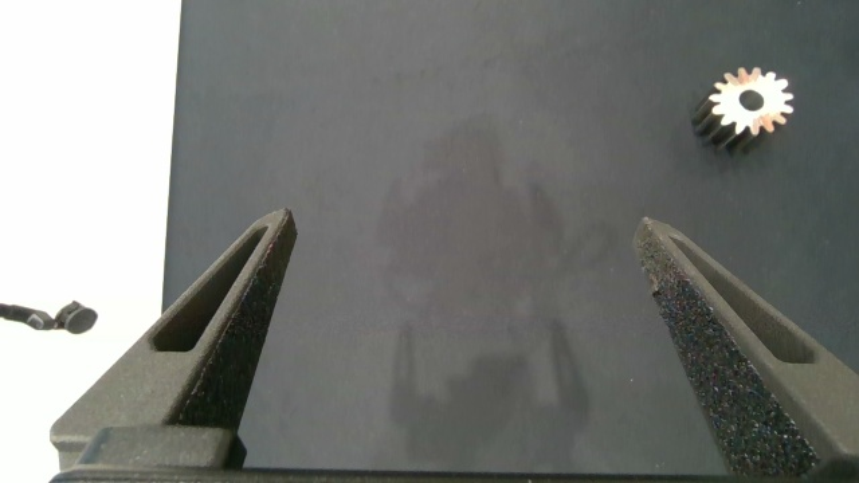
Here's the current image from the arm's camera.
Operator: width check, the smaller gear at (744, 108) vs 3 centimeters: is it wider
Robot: Yes
